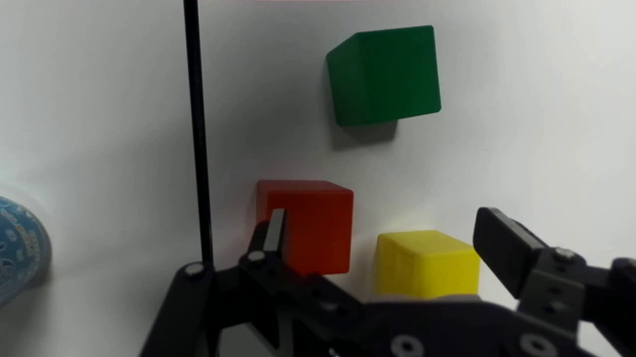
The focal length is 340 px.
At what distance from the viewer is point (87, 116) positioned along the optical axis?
0.644 feet

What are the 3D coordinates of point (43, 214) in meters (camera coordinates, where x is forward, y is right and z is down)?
(0.197, -0.156, 0.021)

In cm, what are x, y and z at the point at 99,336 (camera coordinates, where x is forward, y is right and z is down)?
(21.3, -13.3, 9.9)

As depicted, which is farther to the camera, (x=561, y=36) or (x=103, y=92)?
(x=561, y=36)

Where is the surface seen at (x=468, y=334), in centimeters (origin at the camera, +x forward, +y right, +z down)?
(7.6, 3.5, 3.5)

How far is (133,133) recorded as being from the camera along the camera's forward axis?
8.02 inches

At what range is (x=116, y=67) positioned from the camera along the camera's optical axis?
197mm

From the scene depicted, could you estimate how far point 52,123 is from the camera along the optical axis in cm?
19.2

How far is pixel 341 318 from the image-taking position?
8.2 cm

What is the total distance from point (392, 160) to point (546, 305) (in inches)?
6.82

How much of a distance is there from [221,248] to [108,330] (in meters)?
0.085

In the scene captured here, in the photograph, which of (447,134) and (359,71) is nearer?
(359,71)

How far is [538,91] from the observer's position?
0.279 metres

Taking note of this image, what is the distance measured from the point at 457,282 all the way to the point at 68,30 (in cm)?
27.4

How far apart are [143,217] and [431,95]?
189 mm

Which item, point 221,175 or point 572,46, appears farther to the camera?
point 572,46

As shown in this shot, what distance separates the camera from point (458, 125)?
0.262 metres

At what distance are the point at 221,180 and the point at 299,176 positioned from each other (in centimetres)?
5.2

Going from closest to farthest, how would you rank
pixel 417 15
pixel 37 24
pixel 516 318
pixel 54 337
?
pixel 516 318 → pixel 37 24 → pixel 54 337 → pixel 417 15

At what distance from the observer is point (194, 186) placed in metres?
0.216

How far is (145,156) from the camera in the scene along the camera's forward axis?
0.679 feet

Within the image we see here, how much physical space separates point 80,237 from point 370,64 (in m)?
0.197

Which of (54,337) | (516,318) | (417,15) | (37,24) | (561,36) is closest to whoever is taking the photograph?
(516,318)
